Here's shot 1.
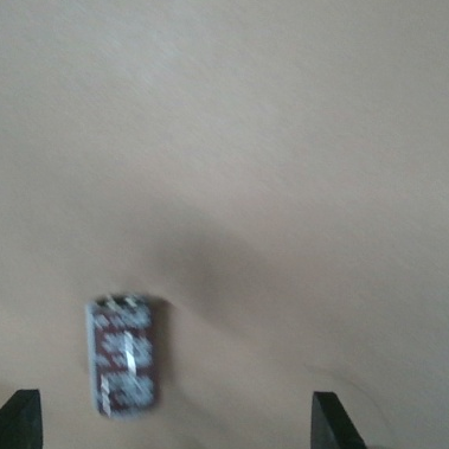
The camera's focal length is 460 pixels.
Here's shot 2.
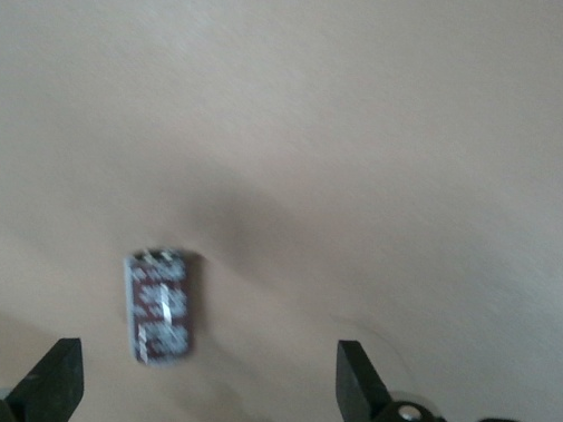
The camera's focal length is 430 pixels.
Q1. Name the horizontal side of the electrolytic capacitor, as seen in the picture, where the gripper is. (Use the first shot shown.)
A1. right

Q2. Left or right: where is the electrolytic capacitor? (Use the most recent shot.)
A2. left

